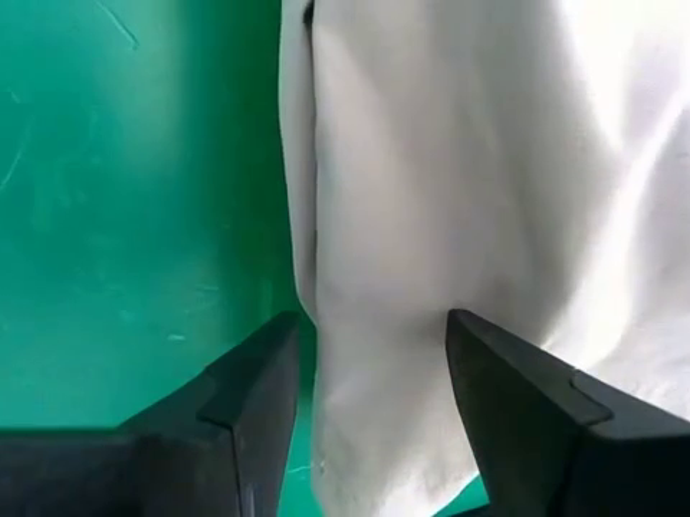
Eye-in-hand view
Question: Which would the camera see as farther away: point column 249, row 53 or point column 256, row 365?
Answer: Point column 249, row 53

Question: Depth of point column 272, row 443 from the viewer?
Answer: 7.5 cm

Question: How far are point column 26, row 219 and point column 272, row 443 from each other?
Answer: 8.4 cm

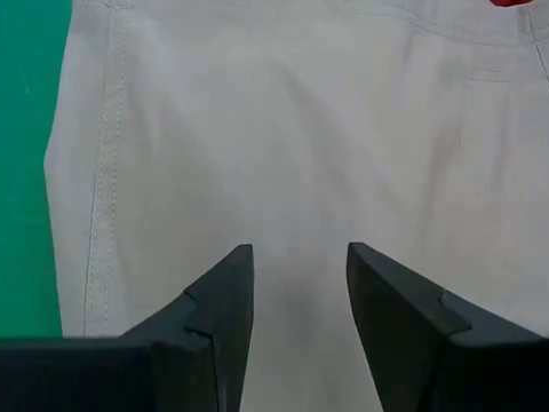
Question: Which would the camera see as farther away: point column 49, row 127 or point column 159, row 163?
Answer: Point column 49, row 127

Question: Depth of point column 204, row 279 from the viewer?
Answer: 8.1 cm

Question: How far are point column 49, row 127 and point column 4, row 321 from each other?
Answer: 10.7 cm

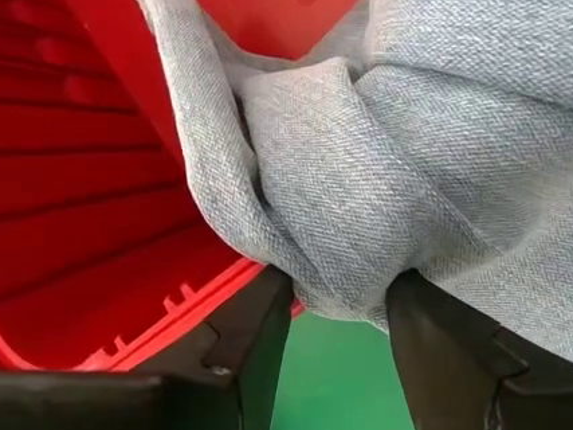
Question: Depth of point column 387, row 231 from the viewer?
Answer: 9.2 cm

Question: How far are point column 140, row 63 and point column 460, row 265 from each other?
Answer: 24.7 cm

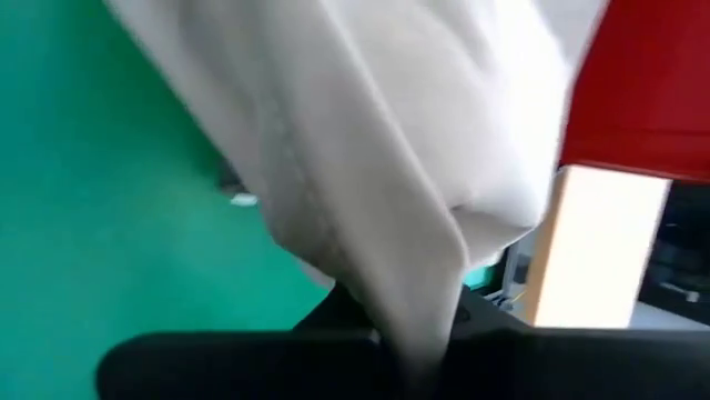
Question: Depth of point column 614, row 141 from the viewer?
Answer: 30.7 cm

Question: How far are point column 607, row 103 and point column 597, row 186 from each other?
Answer: 37.0 cm

